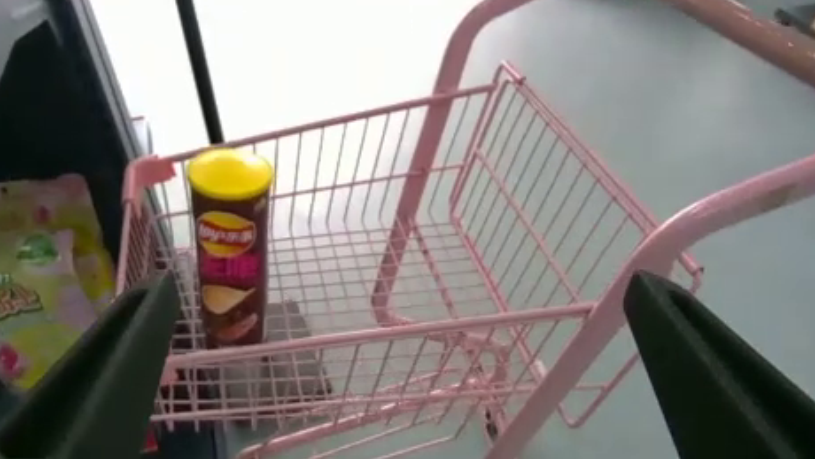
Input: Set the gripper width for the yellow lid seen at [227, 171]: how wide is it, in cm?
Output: 6.6cm
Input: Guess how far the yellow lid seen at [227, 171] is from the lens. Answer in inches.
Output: 18.5in
